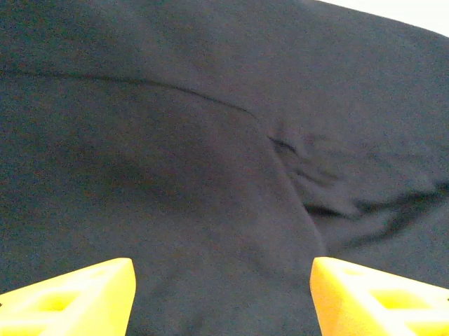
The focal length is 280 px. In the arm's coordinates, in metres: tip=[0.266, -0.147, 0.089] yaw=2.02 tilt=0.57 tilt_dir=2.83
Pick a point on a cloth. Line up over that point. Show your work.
Cloth: at (211, 140)
Where the gripper would land: (172, 226)
Offset right in the picture ≈ 0.023 m
Offset up in the picture ≈ 0.049 m
Picture right, in the arm's axes = (cos(yaw), sin(yaw)) = (cos(2.02), sin(2.02)) = (-0.434, 0.901)
Picture up, in the arm's axes = (-sin(yaw), cos(yaw)) = (-0.901, -0.434)
Move = offset right × picture right + offset up × picture up = 0.023 × (-0.434, 0.901) + 0.049 × (-0.901, -0.434) = (-0.054, -0.001) m
Goal = tip + move = (0.266, -0.147) + (-0.054, -0.001) = (0.212, -0.148) m
Length of the move = √((-0.054)² + (-0.001)²) = 0.054 m
Lined up already (within 0.02 m)? 0.054 ≥ 0.02, so no
